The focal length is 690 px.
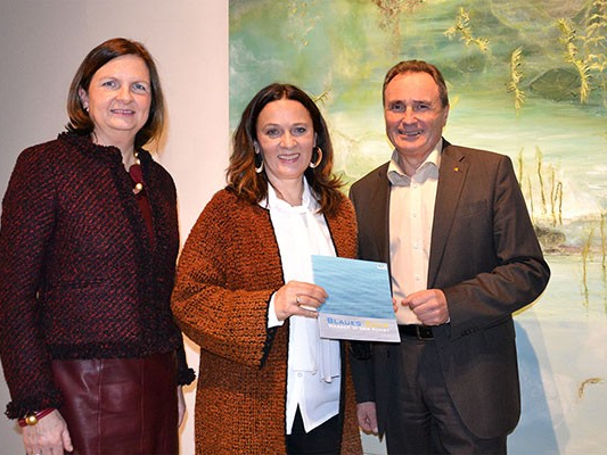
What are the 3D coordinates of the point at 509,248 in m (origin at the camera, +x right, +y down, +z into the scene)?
(0.67, 0.07, 2.22)

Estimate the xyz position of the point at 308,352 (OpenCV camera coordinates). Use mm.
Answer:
(13, 362, 1992)

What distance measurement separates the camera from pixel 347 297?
1944 mm

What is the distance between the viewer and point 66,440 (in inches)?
71.7

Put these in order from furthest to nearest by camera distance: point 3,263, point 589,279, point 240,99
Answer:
point 240,99, point 589,279, point 3,263

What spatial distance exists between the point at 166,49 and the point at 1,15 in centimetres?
119

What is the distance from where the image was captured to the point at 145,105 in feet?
6.77

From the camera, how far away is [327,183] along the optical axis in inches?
89.4

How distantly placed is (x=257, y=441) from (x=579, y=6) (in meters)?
2.16

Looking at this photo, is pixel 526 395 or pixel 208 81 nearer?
pixel 526 395

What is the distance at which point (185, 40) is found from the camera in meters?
3.49

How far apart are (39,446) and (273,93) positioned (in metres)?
1.21

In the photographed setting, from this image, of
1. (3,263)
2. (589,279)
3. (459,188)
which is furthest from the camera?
(589,279)

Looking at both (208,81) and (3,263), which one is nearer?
(3,263)

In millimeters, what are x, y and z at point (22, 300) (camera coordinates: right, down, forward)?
(-747, 195, 1830)

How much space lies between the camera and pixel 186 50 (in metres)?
3.48

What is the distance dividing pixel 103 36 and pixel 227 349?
8.00 feet

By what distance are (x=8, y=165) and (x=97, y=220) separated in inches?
93.9

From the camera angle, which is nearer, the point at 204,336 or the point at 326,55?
the point at 204,336

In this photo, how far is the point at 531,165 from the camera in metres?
2.91

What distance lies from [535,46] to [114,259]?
1973mm

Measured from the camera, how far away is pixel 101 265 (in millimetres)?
1906

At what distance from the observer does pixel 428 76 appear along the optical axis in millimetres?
2468
